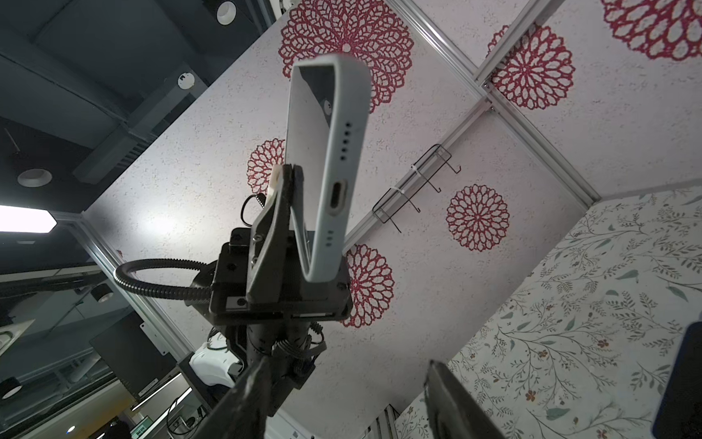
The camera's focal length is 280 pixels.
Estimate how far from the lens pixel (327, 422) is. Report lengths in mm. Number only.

715

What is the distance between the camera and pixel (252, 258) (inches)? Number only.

7.3

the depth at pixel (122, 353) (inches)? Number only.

30.1

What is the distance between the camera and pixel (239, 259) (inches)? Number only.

8.1

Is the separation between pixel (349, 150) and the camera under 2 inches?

No

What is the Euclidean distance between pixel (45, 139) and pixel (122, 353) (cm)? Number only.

224.9

